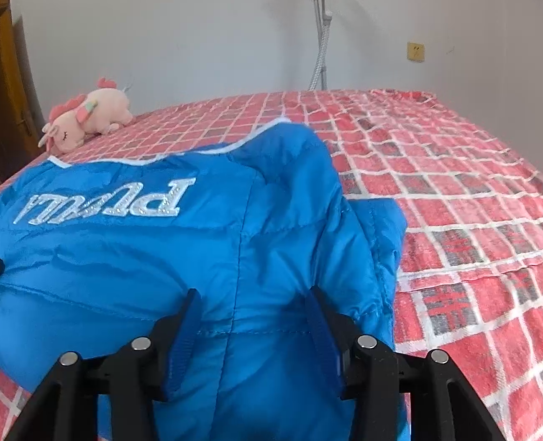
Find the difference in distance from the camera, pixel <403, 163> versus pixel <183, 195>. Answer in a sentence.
With pixel <183, 195> set to zero depth, pixel <403, 163> sits at 108 mm.
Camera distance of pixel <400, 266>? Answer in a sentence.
Relative to the camera, pixel <400, 266> sits at a depth of 172 mm.
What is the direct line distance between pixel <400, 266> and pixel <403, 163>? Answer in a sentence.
The straight-line distance between pixel <400, 266> and pixel <403, 163> is 181 mm.
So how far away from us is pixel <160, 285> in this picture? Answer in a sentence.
Measured from the camera, pixel <160, 285> is 132 mm away.
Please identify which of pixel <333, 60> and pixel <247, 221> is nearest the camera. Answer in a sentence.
From the camera's viewpoint, the closer of pixel <333, 60> and pixel <247, 221> is pixel <247, 221>.
